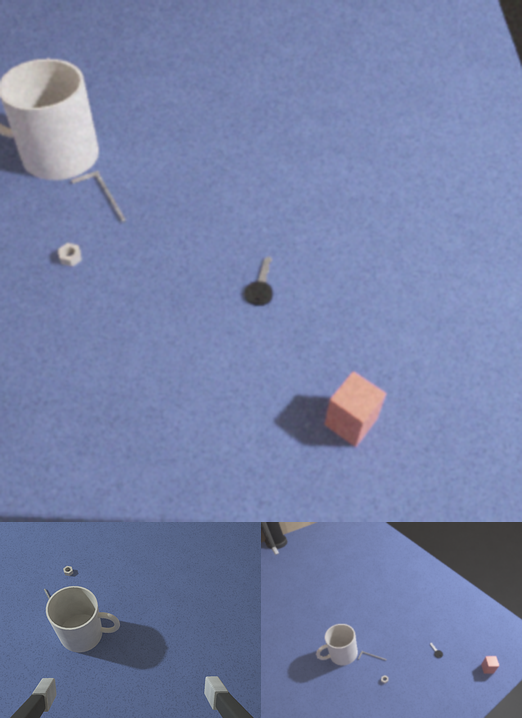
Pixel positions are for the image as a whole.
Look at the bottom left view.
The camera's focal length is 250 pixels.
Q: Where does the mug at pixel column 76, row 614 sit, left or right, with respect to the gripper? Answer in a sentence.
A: Aligning the TCP with the mug at pixel column 76, row 614 requires a shift to the left.
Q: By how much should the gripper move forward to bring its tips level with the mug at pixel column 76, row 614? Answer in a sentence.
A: The along-axis distance from the fingertips to the mug at pixel column 76, row 614 works out to 35.3 centimetres.
